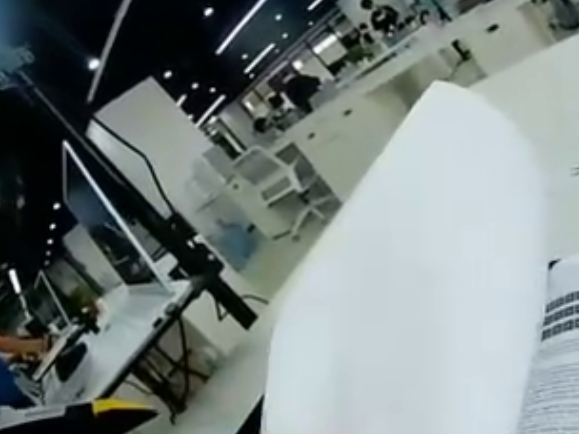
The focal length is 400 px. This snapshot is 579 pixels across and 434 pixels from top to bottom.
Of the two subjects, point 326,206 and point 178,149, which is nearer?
point 326,206

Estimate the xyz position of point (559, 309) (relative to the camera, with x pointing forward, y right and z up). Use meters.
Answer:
(0.227, 0.187, -0.056)

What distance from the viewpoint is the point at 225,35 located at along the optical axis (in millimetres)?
5297

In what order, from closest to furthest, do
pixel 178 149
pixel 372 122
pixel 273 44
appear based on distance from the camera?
pixel 372 122 → pixel 178 149 → pixel 273 44

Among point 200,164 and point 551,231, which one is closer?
point 551,231

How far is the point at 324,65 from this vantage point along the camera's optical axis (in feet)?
18.449

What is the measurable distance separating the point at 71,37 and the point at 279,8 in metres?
3.135

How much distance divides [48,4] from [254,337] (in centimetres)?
352.0

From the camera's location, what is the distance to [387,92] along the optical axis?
2740 millimetres

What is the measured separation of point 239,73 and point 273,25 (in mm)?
884

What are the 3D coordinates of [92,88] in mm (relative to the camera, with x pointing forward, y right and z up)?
(4153, -2242, 1573)

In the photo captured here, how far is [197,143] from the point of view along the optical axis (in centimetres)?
473.7

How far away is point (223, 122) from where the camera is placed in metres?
5.607

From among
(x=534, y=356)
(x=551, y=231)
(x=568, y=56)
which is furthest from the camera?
(x=568, y=56)

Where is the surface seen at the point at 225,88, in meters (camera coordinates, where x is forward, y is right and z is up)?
(5.624, -0.890, 1.889)

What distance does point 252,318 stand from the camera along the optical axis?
26.82 inches

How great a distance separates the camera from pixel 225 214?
425.5 cm

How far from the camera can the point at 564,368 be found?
0.617 ft

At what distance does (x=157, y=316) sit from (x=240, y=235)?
3718mm

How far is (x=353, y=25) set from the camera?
554.8 cm

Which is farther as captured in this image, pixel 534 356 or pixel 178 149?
pixel 178 149

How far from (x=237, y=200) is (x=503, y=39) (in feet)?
8.773

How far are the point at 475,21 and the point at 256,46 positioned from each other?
3.967 metres
